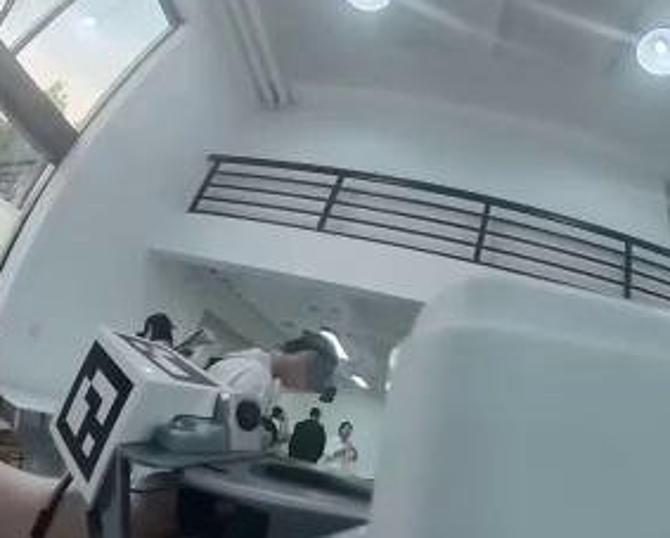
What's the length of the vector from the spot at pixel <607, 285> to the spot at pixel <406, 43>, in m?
3.19 metres.
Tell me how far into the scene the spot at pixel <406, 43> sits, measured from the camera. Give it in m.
3.64 metres.
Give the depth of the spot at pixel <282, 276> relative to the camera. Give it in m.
3.20 metres.
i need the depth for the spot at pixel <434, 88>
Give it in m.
3.75 metres.
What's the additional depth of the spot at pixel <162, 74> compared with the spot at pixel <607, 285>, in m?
0.57 metres.
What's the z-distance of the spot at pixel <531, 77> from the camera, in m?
3.27 metres.
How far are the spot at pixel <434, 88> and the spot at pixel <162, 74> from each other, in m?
2.62 metres.
